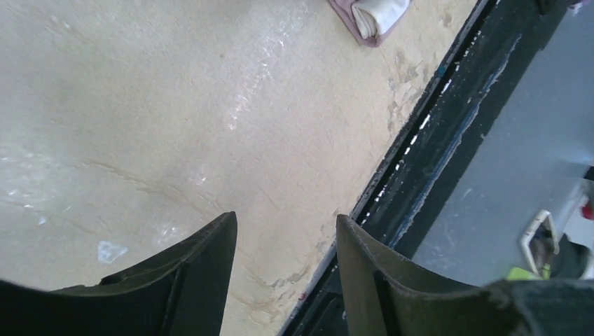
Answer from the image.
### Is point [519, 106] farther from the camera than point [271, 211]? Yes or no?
yes

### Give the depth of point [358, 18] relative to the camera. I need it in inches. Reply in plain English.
The distance from the camera to point [358, 18] is 9.3 in.

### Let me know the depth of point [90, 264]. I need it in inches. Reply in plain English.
The camera's distance to point [90, 264] comes out to 7.7 in.

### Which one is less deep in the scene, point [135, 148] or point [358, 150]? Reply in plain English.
Of point [135, 148] and point [358, 150], the shallower in depth is point [135, 148].

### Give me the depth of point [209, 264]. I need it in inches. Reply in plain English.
The depth of point [209, 264] is 4.0 in.

